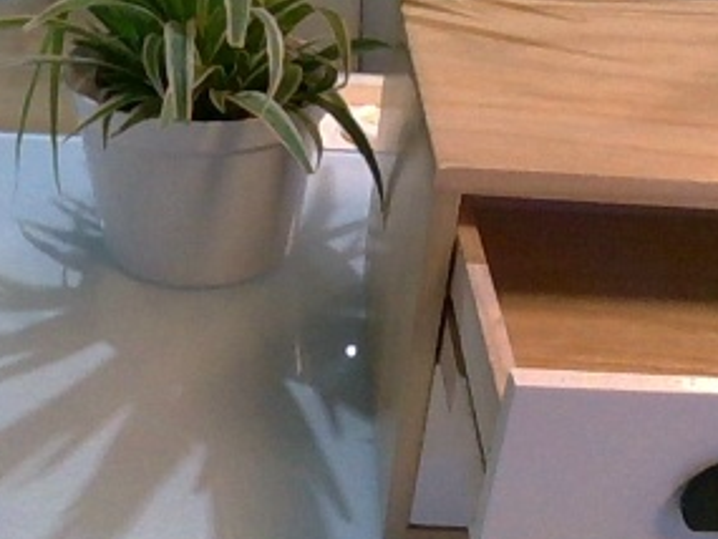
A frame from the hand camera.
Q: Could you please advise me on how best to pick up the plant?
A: Please hold it by the sides of its pot, keep it upright and avoid pulling on the leaves.
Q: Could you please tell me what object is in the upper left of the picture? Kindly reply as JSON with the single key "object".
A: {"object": "potted plant"}
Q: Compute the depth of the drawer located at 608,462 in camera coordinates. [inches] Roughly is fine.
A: 12
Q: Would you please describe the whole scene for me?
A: A leafy green plant in a pale pot stands on a smooth, light surface, casting long leaf-shaped shadows. To its right is a wooden cabinet with a light-coloured front, and its drawer is pulled open and looks empty inside.
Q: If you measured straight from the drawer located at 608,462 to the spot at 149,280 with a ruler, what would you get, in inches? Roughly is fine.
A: 18
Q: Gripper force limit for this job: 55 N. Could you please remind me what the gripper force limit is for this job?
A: The gripper force limit for this job is 55 N.
